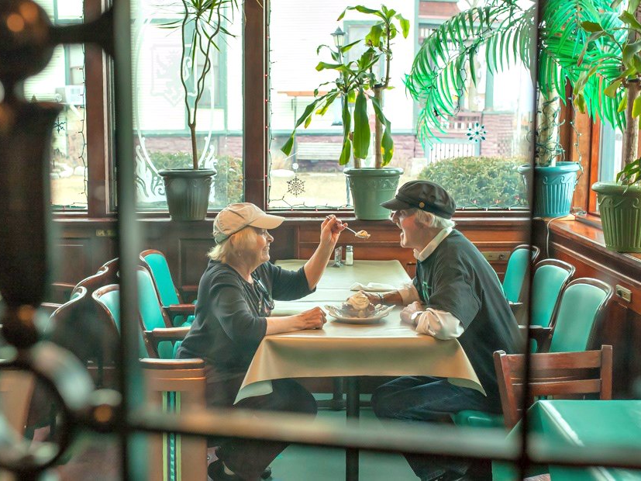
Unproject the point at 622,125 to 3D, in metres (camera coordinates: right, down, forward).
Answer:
(1.24, -0.47, 2.92)

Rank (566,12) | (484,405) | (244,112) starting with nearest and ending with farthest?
(484,405) → (566,12) → (244,112)

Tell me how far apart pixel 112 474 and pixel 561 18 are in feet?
9.39

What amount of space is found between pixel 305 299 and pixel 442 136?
1.60 meters

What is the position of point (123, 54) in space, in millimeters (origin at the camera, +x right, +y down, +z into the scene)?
(-92, -87, 332)

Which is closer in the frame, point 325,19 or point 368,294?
point 368,294

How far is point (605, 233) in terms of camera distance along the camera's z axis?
2775 mm

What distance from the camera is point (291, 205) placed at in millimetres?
3970

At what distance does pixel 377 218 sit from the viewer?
3659mm

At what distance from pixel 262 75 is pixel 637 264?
7.16 ft

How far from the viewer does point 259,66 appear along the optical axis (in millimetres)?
3837

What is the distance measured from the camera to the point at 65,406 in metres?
0.34

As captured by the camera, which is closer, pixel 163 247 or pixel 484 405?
pixel 484 405

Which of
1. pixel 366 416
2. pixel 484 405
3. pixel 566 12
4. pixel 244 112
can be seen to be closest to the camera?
pixel 484 405

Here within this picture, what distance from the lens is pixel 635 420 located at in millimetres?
1161

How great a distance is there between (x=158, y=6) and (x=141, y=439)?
11.2 ft

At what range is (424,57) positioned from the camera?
3659 millimetres

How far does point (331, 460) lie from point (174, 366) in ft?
2.89

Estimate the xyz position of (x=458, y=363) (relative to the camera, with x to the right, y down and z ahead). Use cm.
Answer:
(43, 38, 219)

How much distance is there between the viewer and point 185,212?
3.62 metres

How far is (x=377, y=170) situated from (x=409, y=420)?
5.29 feet

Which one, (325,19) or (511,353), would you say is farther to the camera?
(325,19)

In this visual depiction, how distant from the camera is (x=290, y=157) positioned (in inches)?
156
